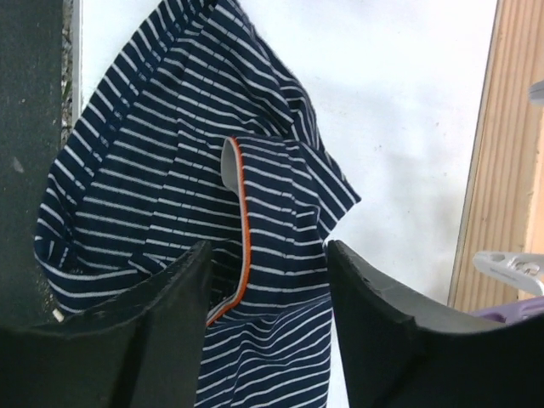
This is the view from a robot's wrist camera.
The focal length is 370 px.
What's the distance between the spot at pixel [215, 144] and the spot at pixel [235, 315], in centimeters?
Approx. 8.0 cm.
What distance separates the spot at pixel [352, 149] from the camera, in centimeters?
Approx. 24.3 cm.
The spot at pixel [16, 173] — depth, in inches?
Approx. 5.8 in.
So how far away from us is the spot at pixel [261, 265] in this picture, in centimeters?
Approx. 13.6 cm.
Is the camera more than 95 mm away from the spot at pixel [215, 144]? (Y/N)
Y.
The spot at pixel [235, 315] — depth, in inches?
Approx. 5.5 in.
